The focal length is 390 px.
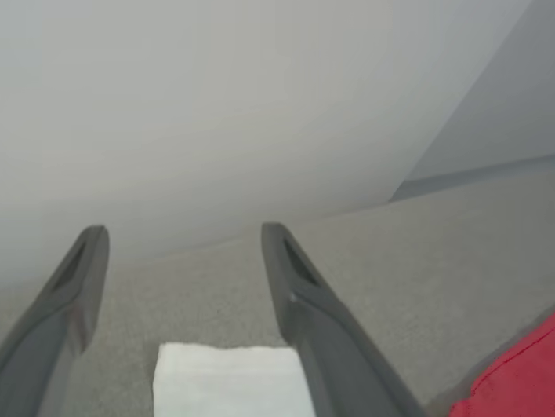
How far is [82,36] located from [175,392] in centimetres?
27.5

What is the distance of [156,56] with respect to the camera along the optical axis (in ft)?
1.049

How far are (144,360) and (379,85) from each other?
39.9 cm

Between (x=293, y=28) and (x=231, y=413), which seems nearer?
(x=231, y=413)

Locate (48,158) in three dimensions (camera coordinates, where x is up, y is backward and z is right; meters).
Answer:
(0.047, -0.336, -0.222)

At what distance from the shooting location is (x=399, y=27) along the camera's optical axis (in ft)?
1.432

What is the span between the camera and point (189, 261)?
34.0cm

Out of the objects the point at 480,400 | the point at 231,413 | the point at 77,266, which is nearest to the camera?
the point at 77,266

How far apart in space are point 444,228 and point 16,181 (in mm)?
456

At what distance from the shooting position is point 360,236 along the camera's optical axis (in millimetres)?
421

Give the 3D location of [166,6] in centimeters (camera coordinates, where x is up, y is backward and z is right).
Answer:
(16.8, -29.4, -9.0)

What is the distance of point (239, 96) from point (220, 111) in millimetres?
25

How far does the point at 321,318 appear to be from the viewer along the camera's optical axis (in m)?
0.080

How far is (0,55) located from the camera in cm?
25.3

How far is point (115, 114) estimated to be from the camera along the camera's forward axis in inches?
13.37

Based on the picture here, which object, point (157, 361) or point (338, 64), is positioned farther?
point (338, 64)

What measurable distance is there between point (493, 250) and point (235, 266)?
28.8cm

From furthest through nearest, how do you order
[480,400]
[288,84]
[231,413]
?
[288,84] → [480,400] → [231,413]

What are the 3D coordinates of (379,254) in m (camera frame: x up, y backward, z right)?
(-0.043, -0.414, 0.096)

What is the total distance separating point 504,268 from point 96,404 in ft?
1.331

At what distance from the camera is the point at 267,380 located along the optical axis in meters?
0.279

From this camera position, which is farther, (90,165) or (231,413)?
(90,165)

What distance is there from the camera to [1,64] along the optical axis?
25.8 centimetres
